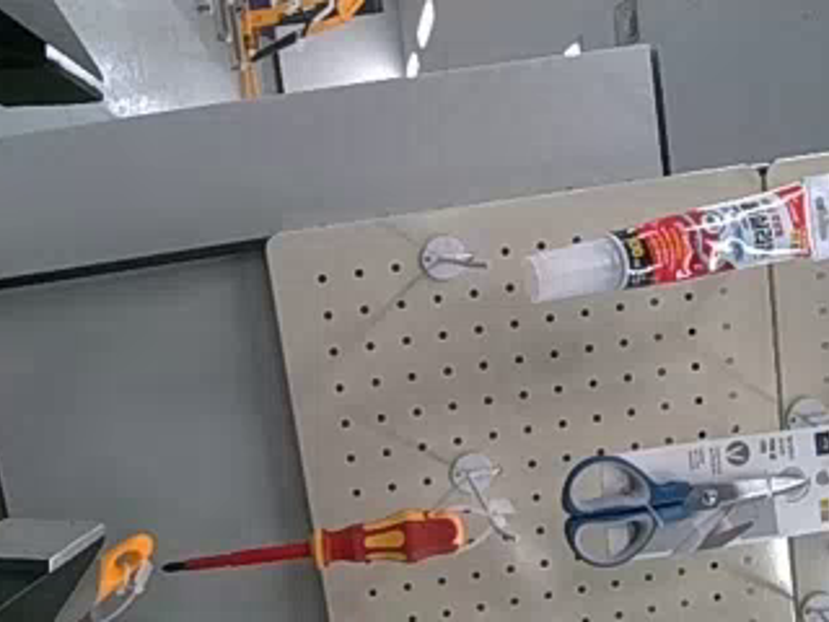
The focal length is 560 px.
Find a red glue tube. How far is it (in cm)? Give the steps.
Pixel: (770, 226)
Endpoints: (679, 213), (689, 277)
Size in the image = sqrt((689 - 679)^2 + (277 - 213)^2) = 65 px
Real size ≈ 3.9 cm
Depth = focal length * real size / size in the image = 560 * 3.9 / 65 = 33.6 cm
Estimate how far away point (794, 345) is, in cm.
45.9
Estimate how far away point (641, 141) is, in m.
0.465
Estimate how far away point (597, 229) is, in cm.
44.2
